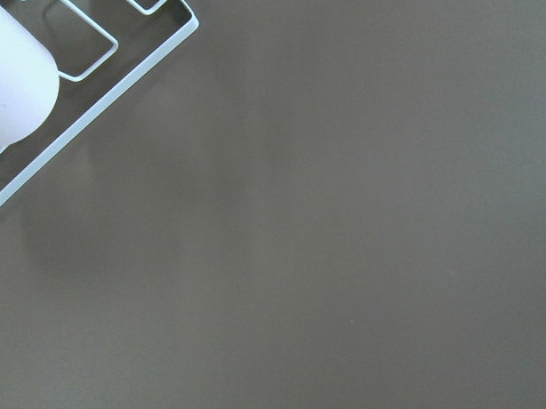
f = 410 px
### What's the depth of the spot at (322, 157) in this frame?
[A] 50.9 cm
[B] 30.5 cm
B

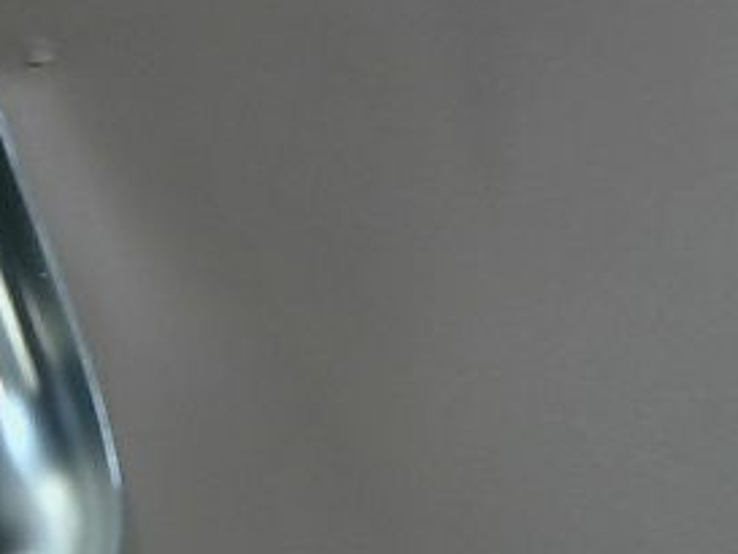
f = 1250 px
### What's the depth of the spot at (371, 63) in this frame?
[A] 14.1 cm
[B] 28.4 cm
B

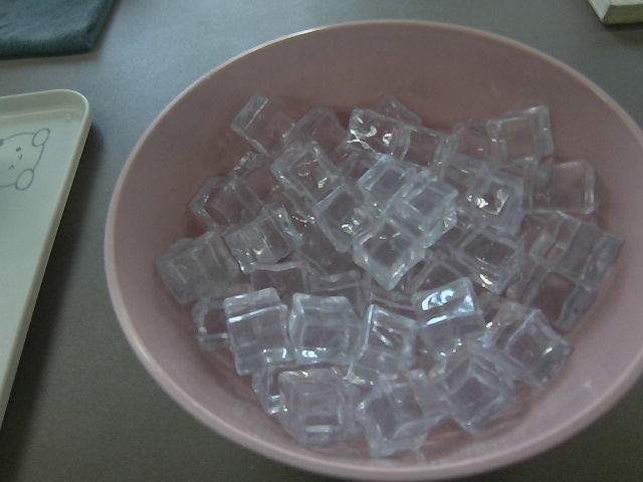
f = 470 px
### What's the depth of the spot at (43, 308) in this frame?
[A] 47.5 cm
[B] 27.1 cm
B

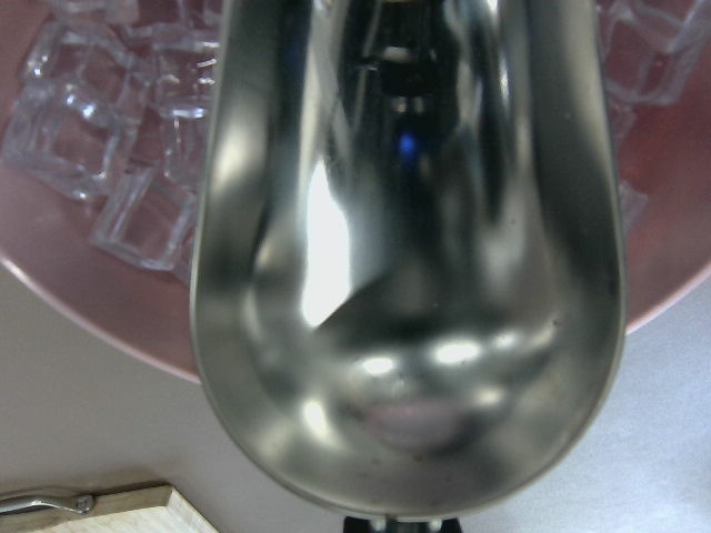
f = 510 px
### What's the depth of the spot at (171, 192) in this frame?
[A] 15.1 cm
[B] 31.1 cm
A

